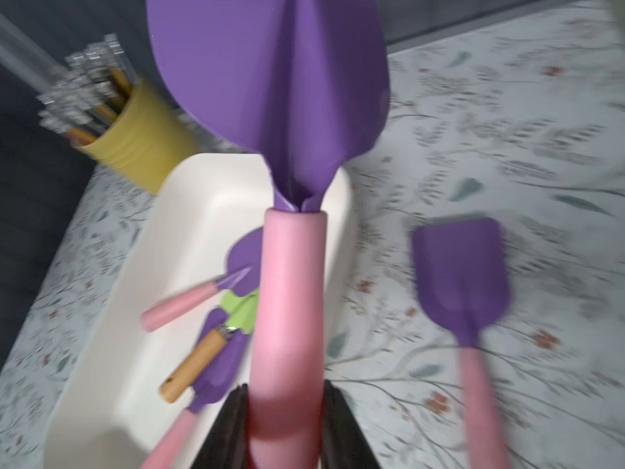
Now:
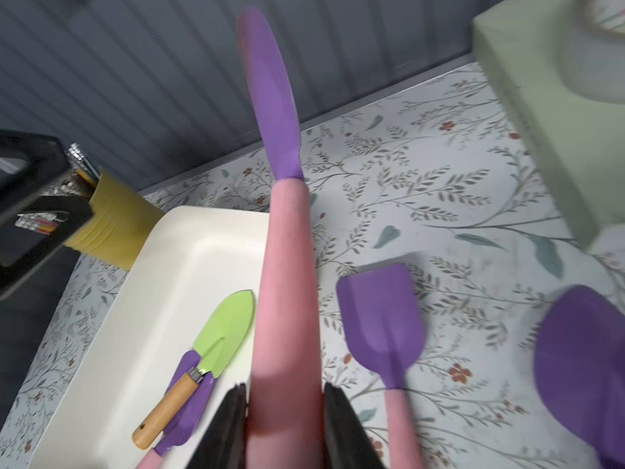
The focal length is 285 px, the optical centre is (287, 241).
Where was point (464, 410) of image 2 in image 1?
[548, 377]
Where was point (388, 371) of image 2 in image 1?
[461, 329]
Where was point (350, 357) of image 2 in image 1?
[415, 310]
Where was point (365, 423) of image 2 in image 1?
[430, 377]
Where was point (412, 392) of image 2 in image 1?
[488, 353]
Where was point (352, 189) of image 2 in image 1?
[426, 133]
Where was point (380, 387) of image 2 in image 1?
[451, 344]
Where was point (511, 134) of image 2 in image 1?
out of view
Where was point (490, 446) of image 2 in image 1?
[576, 414]
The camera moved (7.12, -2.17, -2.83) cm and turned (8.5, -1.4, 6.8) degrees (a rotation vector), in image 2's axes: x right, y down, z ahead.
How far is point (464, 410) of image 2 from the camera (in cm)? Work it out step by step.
In image 1: (548, 377)
Lens distortion: small, but non-square pixels can throw off triangulation
Depth by eye ~ 21.5 cm
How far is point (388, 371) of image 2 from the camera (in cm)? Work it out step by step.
In image 1: (461, 329)
Lens distortion: small, but non-square pixels can throw off triangulation
Depth by eye ~ 24.3 cm
